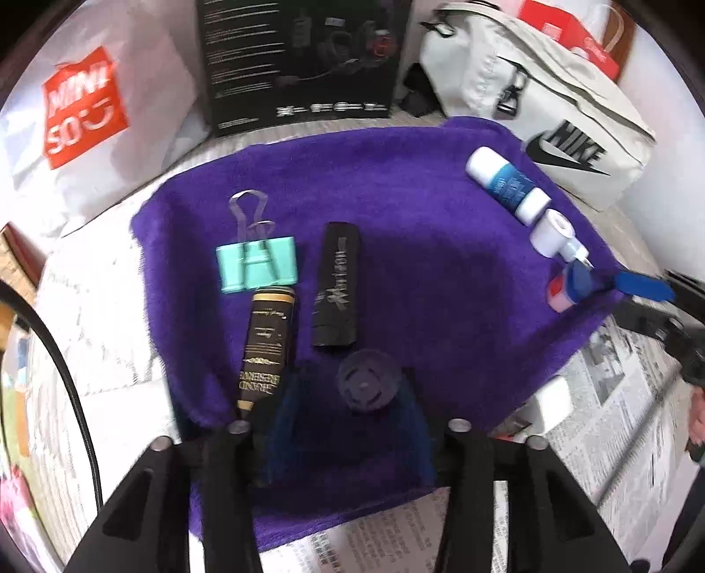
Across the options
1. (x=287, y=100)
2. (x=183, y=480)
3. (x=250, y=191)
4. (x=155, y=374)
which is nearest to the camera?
(x=183, y=480)

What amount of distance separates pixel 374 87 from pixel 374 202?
0.18 meters

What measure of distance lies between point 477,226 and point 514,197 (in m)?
0.05

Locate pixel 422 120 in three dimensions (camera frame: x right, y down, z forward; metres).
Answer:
(0.097, -0.245, 0.286)

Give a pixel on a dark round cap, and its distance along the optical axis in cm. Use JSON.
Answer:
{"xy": [368, 386], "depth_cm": 11.5}

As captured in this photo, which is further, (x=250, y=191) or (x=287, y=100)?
(x=287, y=100)

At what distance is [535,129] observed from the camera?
0.20 meters

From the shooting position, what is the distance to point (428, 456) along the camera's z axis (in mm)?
69

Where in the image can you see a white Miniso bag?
(88, 115)

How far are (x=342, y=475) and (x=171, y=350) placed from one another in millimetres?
95

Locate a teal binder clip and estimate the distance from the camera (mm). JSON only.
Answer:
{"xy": [255, 263], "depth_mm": 139}

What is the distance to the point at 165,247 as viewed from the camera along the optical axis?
123mm

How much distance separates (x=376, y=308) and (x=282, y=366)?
0.195 feet

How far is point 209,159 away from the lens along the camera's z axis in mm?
213

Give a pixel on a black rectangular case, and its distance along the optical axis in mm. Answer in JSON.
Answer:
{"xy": [336, 287], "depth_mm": 139}

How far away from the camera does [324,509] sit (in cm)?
9.7

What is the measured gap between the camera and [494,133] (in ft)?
0.69

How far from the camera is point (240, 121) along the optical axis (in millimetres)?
223

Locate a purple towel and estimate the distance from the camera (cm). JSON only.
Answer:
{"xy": [419, 246], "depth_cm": 17.0}

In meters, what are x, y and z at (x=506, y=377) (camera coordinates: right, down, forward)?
(0.092, 0.041, 0.134)

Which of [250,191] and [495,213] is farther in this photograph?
[495,213]

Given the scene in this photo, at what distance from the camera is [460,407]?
0.414ft
